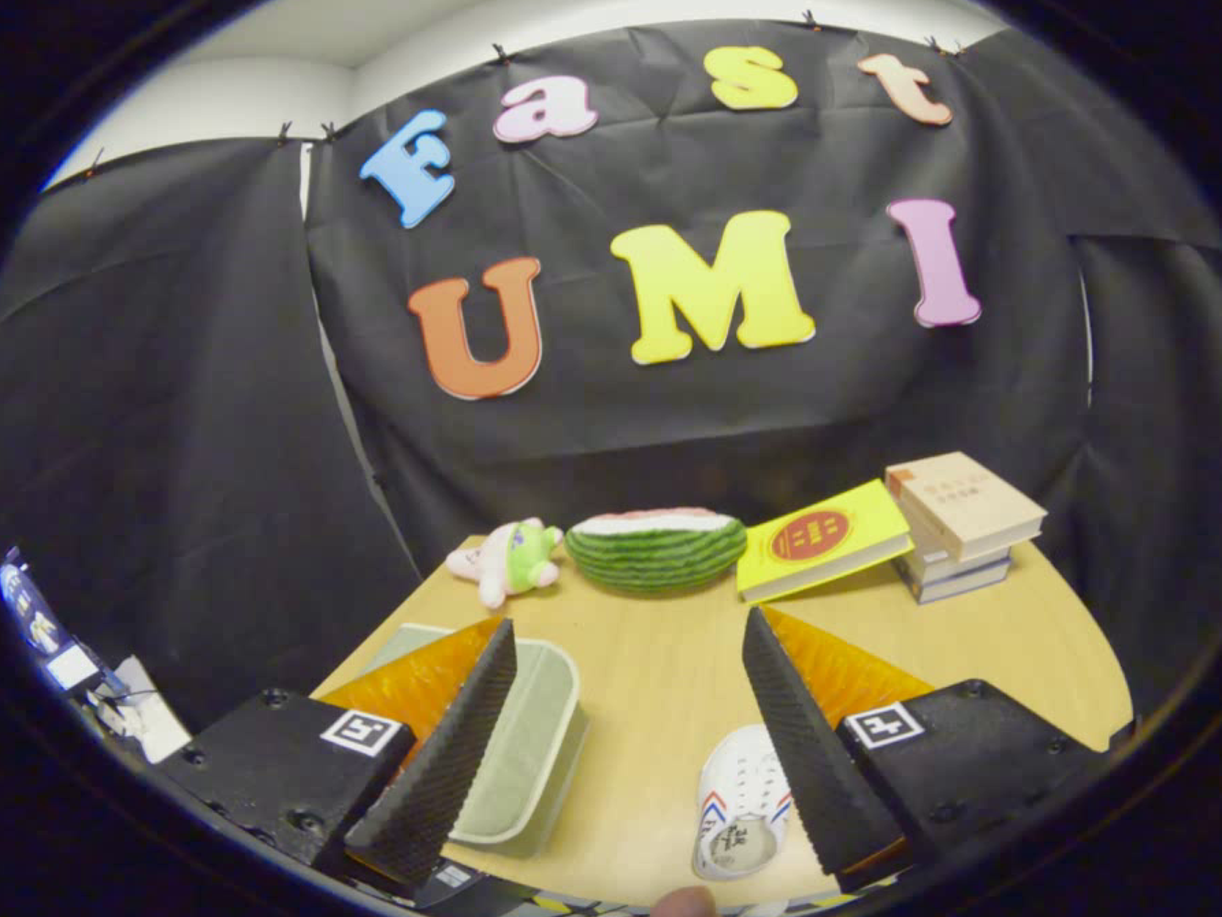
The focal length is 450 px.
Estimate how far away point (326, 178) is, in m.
0.876
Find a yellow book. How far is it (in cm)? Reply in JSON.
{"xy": [834, 537], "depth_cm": 62.0}
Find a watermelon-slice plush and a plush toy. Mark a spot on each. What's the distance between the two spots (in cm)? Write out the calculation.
Watermelon-slice plush: pixel (657, 550), depth ≈ 66.0 cm
Plush toy: pixel (512, 568), depth ≈ 73.7 cm
Difference in the image plane ≈ 24.9 cm
Depth difference = 73.7 - 66.0 = 7.7 cm
Total distance = √(difference in the image plane² + depth difference²) = √(24.9² + 7.7²) = 26.1 cm
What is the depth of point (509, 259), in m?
0.883
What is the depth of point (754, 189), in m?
0.726
